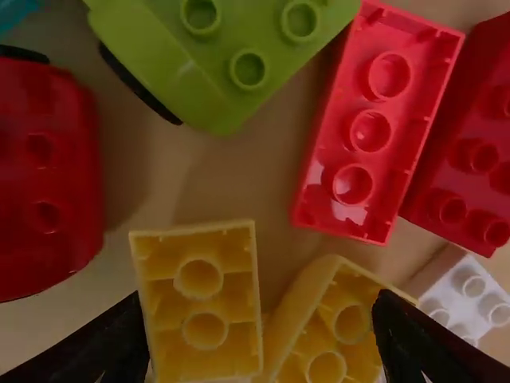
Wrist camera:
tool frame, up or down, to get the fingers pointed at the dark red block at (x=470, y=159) To aim directly at the dark red block at (x=470, y=159), the end effector must shift, in its own frame, up.
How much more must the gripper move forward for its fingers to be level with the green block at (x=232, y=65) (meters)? 0.01 m in the pointing direction.
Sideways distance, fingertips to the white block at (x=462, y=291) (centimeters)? Around 7 cm to the right.
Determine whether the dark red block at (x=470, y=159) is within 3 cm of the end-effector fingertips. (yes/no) no
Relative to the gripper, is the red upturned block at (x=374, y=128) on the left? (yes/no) no
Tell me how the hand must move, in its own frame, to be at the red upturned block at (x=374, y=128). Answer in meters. It's 0.03 m to the right, 0.05 m up and 0.02 m forward.
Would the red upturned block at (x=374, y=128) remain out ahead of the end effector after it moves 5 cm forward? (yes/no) no
